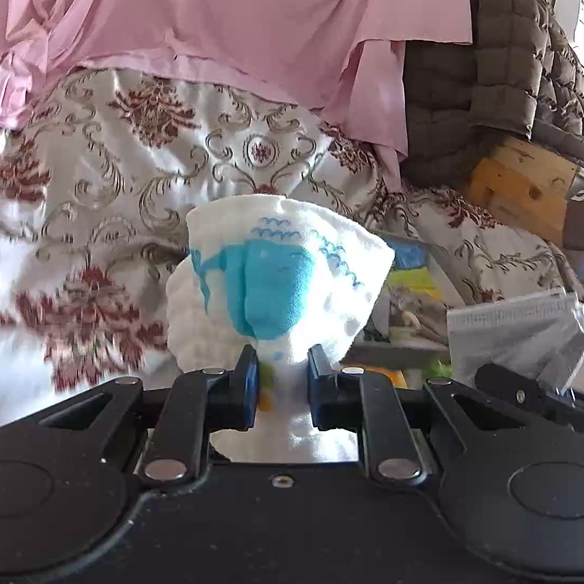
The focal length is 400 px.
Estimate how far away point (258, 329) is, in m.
0.140
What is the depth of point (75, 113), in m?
0.559
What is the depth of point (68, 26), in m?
0.704
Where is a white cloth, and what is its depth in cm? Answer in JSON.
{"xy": [279, 274], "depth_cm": 14.8}
